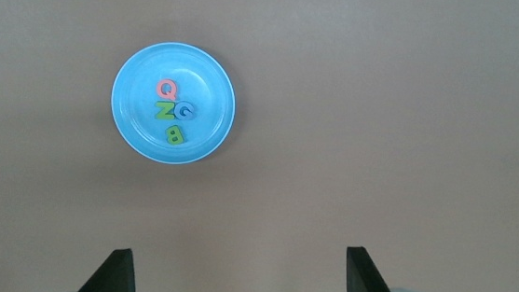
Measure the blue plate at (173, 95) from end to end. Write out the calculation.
Physical span ≈ 19.6 cm
Edge pixels: (112, 103), (234, 103)
Apparent span = 234 - 112 = 122 px
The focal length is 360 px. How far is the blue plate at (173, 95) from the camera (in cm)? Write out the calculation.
Depth = focal length × physical span / apparent span = 360 × 19.6 / 122 = 57.8 cm
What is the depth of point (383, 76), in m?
0.607
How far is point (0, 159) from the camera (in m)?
0.613
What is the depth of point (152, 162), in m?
0.621
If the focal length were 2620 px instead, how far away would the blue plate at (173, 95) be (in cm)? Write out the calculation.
Depth = focal length × physical span / apparent span = 2620 × 19.6 / 122 = 420.9 cm
